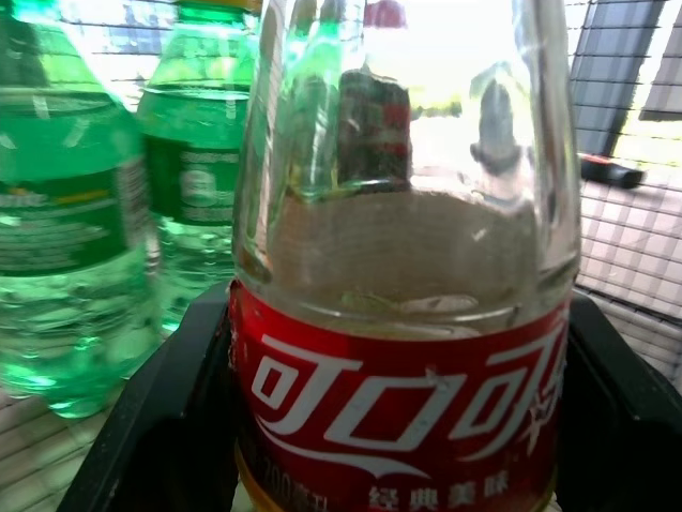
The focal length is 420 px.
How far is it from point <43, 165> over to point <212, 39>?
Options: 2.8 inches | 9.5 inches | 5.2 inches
2.8 inches
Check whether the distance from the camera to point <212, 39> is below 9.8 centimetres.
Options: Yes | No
No
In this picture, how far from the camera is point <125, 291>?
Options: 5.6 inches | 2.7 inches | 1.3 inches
5.6 inches
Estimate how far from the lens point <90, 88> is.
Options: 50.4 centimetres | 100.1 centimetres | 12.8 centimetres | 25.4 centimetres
12.8 centimetres
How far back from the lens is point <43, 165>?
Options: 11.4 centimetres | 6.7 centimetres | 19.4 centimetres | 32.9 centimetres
11.4 centimetres
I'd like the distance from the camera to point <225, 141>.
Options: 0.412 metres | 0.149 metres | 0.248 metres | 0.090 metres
0.149 metres
